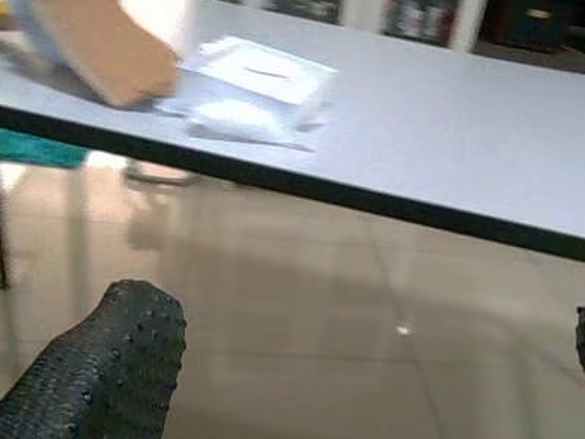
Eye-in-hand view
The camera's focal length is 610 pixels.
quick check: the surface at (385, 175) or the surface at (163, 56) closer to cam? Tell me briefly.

Looks like the surface at (385, 175).

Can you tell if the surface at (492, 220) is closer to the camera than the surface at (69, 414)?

no

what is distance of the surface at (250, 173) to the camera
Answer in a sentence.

Its depth is about 17.2 inches.

